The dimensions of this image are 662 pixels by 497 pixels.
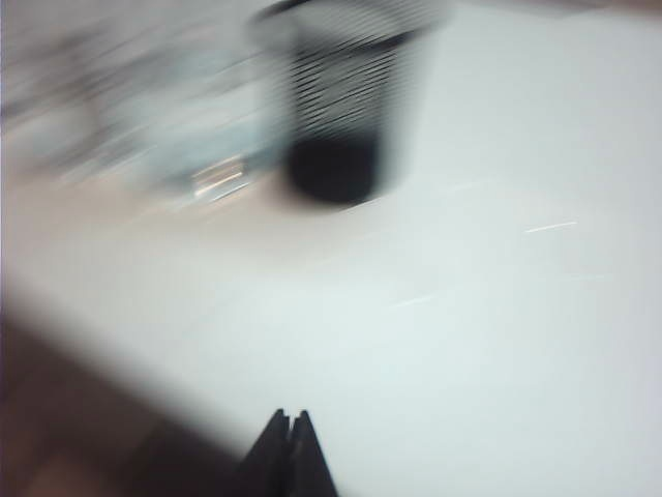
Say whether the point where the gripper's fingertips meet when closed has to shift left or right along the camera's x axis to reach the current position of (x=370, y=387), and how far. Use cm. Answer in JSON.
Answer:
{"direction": "right", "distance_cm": 2.4}

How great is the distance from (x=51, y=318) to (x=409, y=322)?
0.606 feet

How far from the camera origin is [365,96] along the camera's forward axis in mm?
258

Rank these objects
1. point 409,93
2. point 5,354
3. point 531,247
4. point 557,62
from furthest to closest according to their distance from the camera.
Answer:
point 557,62, point 409,93, point 531,247, point 5,354

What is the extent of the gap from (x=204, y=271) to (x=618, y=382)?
0.217 m

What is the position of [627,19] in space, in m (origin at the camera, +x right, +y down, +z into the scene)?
(0.344, -0.270, 0.556)

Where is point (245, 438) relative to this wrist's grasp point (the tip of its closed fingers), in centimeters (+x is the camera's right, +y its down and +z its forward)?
(-2.9, 4.3, 10.3)

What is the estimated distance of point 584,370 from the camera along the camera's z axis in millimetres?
222

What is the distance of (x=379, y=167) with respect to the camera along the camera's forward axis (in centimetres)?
30.4

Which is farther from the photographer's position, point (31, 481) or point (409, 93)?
point (409, 93)

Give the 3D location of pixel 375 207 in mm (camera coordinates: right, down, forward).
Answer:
(26, -26, 308)

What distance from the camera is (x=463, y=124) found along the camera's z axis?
383 millimetres

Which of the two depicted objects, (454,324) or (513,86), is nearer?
(454,324)

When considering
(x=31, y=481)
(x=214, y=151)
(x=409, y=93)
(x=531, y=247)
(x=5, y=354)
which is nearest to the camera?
(x=31, y=481)

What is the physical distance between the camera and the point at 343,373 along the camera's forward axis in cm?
22.1

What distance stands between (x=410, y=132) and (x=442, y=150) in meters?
0.034

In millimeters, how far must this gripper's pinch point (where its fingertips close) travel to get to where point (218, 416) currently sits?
124

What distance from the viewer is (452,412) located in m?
0.208

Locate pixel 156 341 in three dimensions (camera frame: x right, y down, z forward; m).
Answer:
(-0.089, 0.047, 0.234)

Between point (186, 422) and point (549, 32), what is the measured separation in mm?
538

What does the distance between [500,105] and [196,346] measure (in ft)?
1.056

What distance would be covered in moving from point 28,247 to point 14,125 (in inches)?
4.26

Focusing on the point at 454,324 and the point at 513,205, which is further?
the point at 513,205

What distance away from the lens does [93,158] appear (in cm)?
32.1

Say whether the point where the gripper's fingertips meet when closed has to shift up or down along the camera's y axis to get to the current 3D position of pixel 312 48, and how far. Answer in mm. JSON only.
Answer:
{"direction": "up", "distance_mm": 139}

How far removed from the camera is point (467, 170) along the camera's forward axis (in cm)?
33.8

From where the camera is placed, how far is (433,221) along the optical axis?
29.8 centimetres
